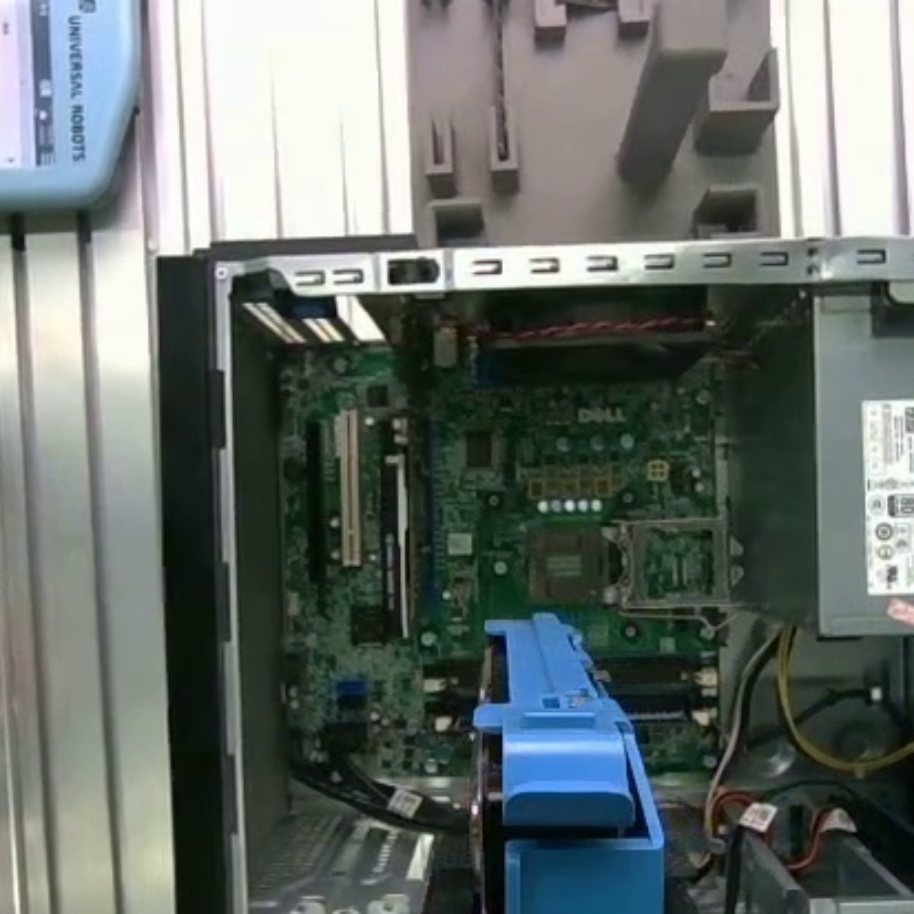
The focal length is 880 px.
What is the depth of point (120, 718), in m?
0.52
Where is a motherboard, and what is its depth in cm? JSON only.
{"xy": [470, 481], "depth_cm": 49.2}
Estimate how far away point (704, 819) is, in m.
0.49
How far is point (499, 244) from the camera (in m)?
0.50
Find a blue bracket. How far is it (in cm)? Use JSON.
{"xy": [583, 884], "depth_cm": 11.8}
